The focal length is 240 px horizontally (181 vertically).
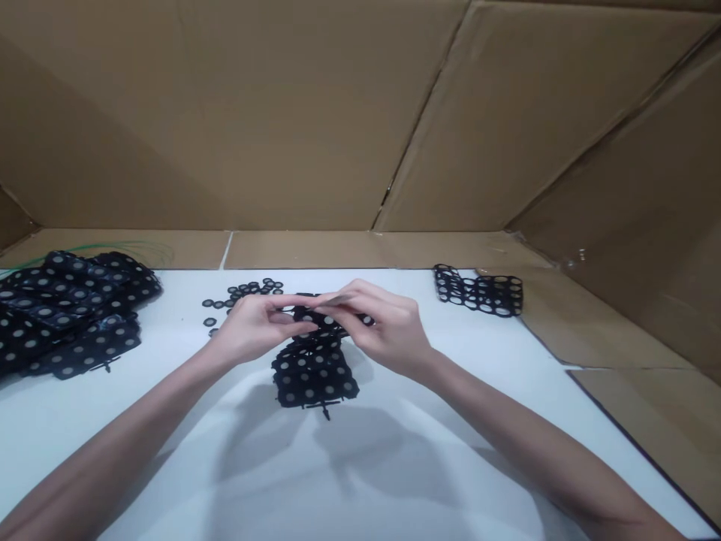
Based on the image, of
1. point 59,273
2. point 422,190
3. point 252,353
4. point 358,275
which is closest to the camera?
point 252,353

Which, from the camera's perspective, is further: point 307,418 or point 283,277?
point 283,277

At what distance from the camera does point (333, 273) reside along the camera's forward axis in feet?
1.539

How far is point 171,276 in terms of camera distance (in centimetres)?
36.4

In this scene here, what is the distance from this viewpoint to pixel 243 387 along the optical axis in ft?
0.861

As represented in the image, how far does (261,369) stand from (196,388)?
0.431 ft

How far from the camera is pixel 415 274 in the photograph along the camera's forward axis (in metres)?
0.519

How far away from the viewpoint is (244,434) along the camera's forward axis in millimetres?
229

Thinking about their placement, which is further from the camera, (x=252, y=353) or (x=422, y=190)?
(x=422, y=190)

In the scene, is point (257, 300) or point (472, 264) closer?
point (257, 300)

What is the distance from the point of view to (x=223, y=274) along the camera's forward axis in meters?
0.399

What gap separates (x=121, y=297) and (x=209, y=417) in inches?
9.69

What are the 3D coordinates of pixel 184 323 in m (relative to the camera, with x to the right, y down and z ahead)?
(-0.263, 0.109, 0.306)

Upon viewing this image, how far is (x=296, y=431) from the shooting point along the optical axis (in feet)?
0.814

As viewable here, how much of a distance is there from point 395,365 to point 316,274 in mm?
297

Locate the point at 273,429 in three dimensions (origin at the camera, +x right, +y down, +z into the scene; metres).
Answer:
(-0.092, 0.229, 0.242)

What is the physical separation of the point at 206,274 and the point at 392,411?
0.390 meters

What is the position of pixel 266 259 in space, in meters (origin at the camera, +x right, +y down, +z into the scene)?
(-0.190, -0.031, 0.455)

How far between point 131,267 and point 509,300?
2.121ft

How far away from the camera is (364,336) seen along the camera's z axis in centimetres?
19.2

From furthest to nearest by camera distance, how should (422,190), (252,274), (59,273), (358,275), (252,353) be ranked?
1. (422,190)
2. (358,275)
3. (252,274)
4. (59,273)
5. (252,353)

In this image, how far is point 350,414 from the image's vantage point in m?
0.278

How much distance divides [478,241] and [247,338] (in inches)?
25.25
